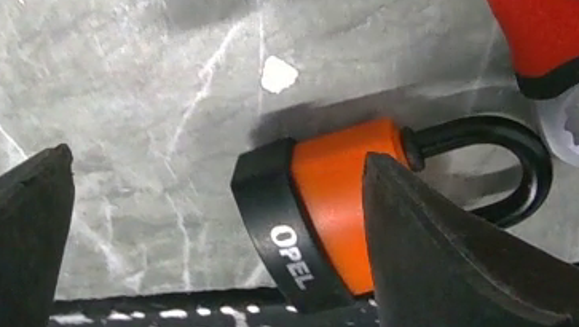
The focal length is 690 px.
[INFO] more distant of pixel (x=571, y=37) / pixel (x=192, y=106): pixel (x=192, y=106)
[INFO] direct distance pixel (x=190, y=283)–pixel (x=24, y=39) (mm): 94
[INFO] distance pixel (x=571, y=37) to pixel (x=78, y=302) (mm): 181
